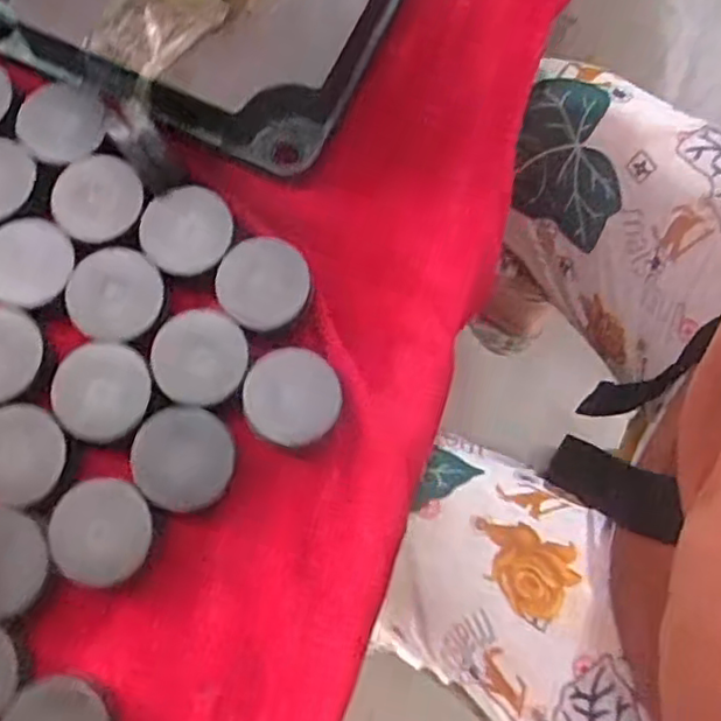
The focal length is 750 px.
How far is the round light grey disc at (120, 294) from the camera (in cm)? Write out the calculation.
Edge pixels: (64, 294), (164, 294)
True span ≈ 3.4 cm
Apparent span = 164 - 64 = 100 px
Depth = focal length × true span / apparent span = 750 × 3.4 / 100 = 25.5 cm
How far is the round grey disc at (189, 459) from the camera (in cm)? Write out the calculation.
Edge pixels: (183, 406), (183, 513)
True span ≈ 3.5 cm
Apparent span = 513 - 406 = 107 px
Depth = focal length × true span / apparent span = 750 × 3.5 / 107 = 24.5 cm
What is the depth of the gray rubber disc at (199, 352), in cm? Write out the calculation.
Edge pixels: (149, 357), (248, 357)
True span ≈ 3.4 cm
Apparent span = 248 - 149 = 99 px
Depth = focal length × true span / apparent span = 750 × 3.4 / 99 = 25.8 cm
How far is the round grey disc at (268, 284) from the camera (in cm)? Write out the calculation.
Edge pixels: (214, 284), (310, 284)
True span ≈ 3.3 cm
Apparent span = 310 - 214 = 96 px
Depth = focal length × true span / apparent span = 750 × 3.3 / 96 = 25.8 cm
